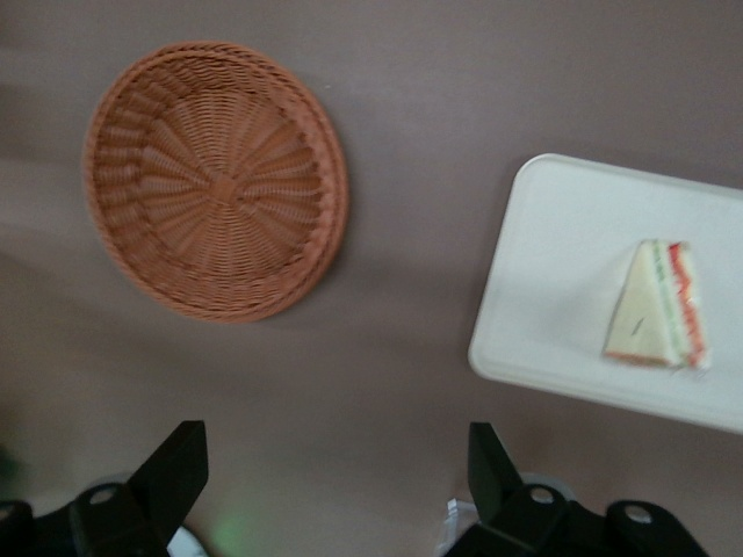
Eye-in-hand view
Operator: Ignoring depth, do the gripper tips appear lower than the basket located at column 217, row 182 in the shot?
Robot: Yes.
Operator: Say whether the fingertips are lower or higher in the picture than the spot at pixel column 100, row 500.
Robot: Higher.
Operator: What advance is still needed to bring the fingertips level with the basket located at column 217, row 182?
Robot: 14.8 inches.
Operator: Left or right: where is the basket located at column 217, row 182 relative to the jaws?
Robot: Left.
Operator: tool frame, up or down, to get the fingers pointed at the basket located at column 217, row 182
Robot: Up.
